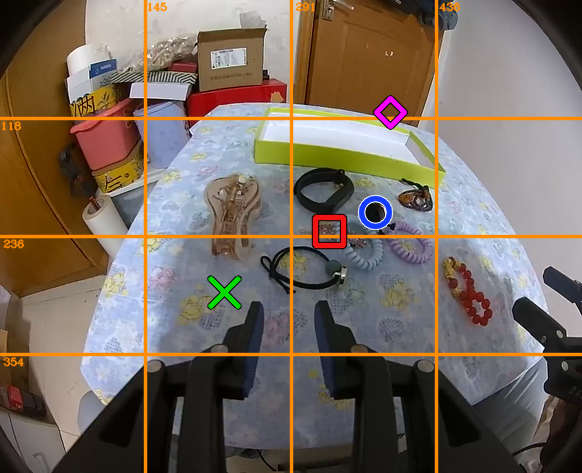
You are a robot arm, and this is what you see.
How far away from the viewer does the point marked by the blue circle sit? About 211 mm
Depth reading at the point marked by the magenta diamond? About 1075 mm
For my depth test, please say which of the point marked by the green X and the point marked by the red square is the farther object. The point marked by the red square
